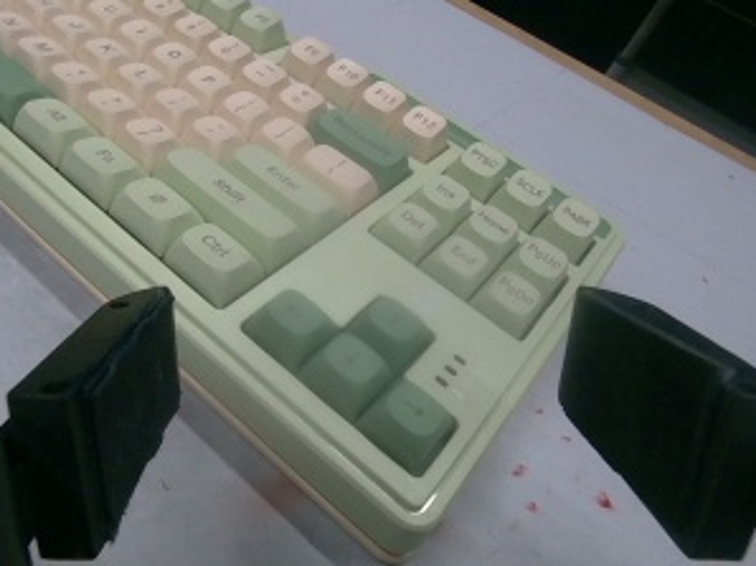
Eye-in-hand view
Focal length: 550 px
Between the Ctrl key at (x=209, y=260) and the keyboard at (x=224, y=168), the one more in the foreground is the Ctrl key.
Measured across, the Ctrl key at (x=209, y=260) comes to 2 cm.
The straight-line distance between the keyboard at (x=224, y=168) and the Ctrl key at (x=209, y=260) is 4 cm.
